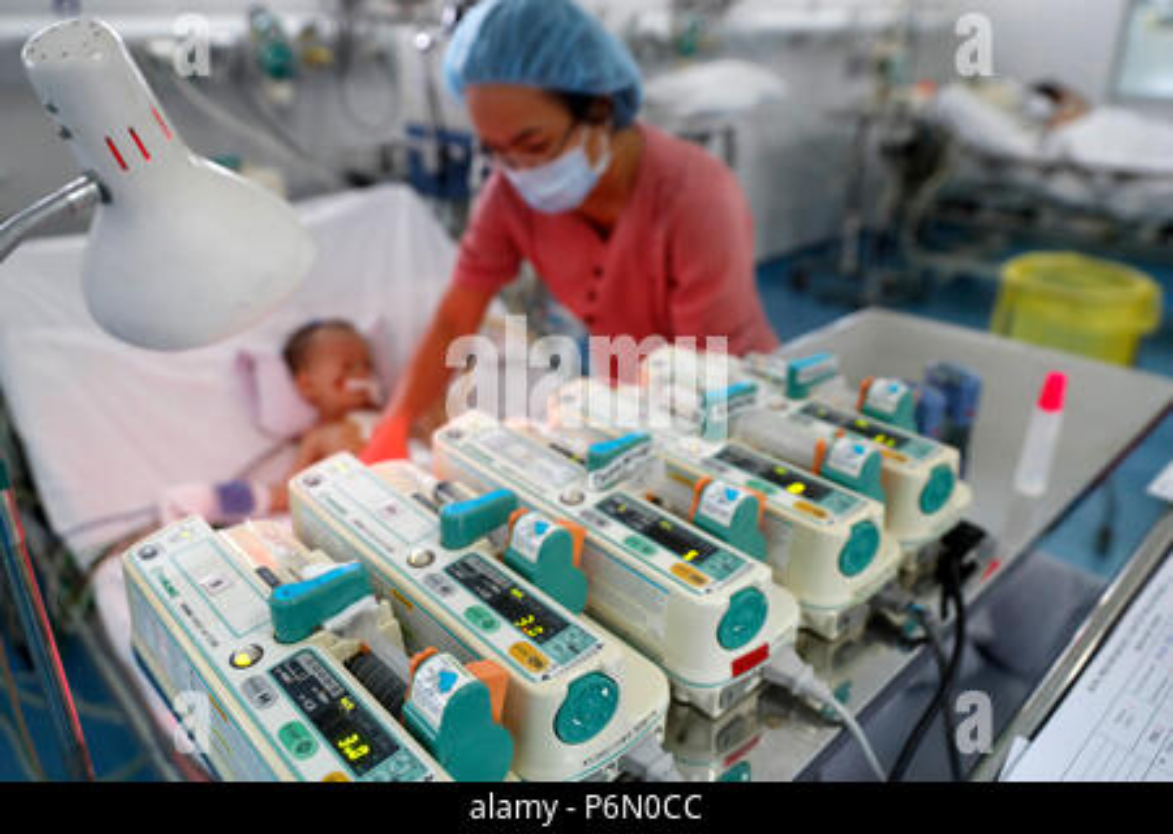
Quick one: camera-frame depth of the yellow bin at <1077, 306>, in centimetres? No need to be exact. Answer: About 258 cm.
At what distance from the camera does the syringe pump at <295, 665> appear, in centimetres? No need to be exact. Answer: About 73 cm.
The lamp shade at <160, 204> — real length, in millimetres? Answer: About 223 mm.
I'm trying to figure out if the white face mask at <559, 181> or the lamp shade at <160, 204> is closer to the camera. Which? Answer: The lamp shade.
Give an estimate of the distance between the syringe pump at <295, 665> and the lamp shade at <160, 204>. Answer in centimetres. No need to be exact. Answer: About 30 cm.
